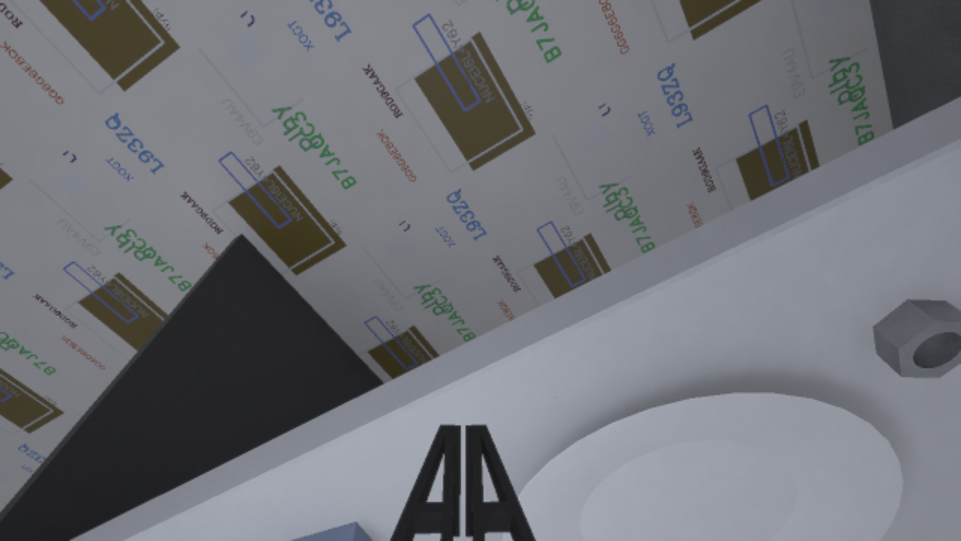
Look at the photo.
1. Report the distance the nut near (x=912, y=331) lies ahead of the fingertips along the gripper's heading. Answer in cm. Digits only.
8.9
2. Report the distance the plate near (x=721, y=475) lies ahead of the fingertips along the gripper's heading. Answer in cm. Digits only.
10.1
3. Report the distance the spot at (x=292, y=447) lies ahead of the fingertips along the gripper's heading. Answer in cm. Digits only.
11.7
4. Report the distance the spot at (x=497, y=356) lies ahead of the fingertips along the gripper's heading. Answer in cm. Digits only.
10.8
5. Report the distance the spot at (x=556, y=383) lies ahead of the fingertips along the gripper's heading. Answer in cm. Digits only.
10.4
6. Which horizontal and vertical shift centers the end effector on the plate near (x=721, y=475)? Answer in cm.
14.3 right, 14.6 down
